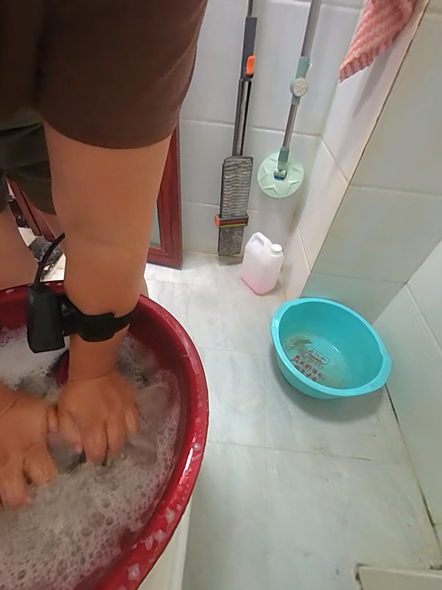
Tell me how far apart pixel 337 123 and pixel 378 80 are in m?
0.191

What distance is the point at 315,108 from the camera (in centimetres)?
81.1

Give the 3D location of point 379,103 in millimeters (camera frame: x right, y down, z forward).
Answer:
(319, -386, 552)

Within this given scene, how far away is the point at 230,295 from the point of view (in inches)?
45.30

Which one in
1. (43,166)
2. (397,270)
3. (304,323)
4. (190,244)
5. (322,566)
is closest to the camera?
(43,166)

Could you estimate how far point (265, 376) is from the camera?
2.989 ft

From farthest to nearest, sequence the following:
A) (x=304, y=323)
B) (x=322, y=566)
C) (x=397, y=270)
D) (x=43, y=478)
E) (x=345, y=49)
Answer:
(x=304, y=323)
(x=397, y=270)
(x=345, y=49)
(x=322, y=566)
(x=43, y=478)

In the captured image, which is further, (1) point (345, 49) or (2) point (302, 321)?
(2) point (302, 321)

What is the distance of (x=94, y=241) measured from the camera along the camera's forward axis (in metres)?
0.250

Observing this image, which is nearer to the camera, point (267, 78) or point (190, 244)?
point (267, 78)

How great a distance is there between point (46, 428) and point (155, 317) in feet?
0.599

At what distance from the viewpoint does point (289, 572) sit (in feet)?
1.998

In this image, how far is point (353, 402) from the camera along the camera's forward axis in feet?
2.892

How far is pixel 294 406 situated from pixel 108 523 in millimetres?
679

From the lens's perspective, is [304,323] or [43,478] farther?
[304,323]

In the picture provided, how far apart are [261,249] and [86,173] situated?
85.7cm

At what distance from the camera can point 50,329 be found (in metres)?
0.292

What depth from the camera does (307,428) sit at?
0.818 meters

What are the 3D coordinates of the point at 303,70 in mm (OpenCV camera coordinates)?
(215, -585, 713)

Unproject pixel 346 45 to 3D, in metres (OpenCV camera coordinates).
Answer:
(0.327, -0.648, 0.713)

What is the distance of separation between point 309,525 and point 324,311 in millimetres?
637

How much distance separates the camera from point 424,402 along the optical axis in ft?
2.472

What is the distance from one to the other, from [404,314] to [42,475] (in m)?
0.955
